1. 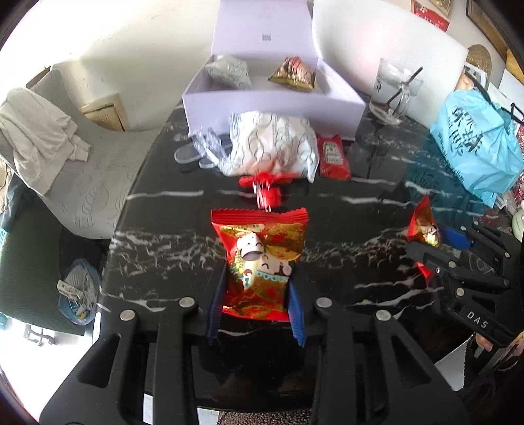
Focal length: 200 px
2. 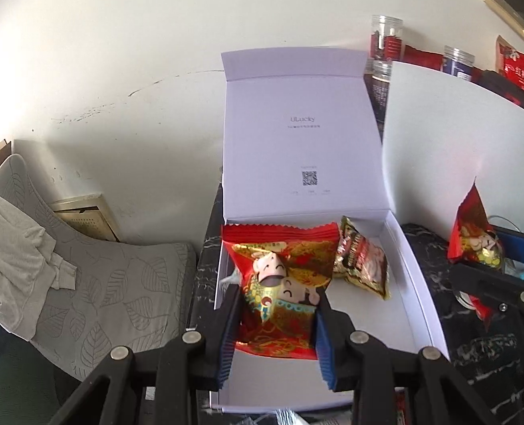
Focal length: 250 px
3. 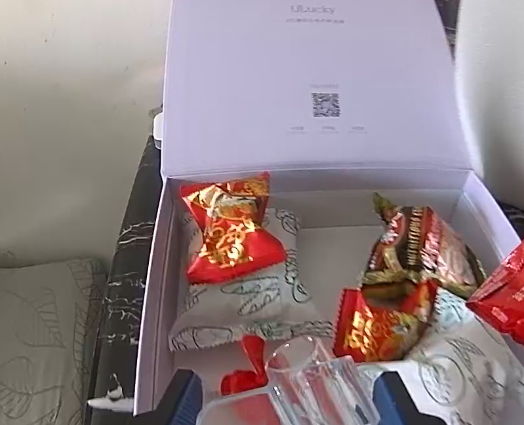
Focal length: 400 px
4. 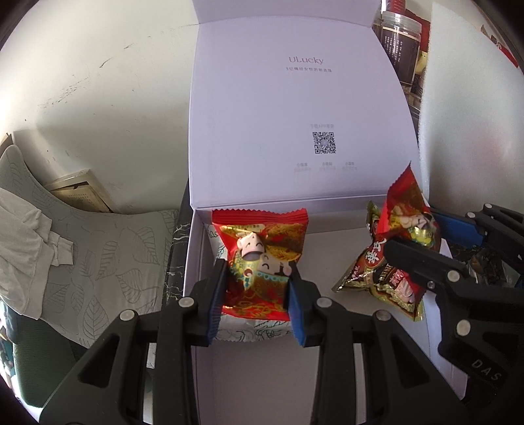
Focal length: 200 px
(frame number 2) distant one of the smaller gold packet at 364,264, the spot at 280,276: The smaller gold packet at 364,264
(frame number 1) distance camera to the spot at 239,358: 11.4 cm
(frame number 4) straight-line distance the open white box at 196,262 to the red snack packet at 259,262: 6.7 cm
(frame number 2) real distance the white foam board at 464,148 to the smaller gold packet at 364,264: 20.5 cm
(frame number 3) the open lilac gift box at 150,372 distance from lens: 17.5 cm
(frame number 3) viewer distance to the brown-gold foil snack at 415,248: 23.0 cm
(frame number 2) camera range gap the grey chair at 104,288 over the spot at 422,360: 55.7 cm
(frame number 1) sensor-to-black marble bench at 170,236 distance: 16.6 cm
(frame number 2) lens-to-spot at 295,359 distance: 22.6 cm
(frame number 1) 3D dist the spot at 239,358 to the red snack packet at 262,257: 8.4 cm
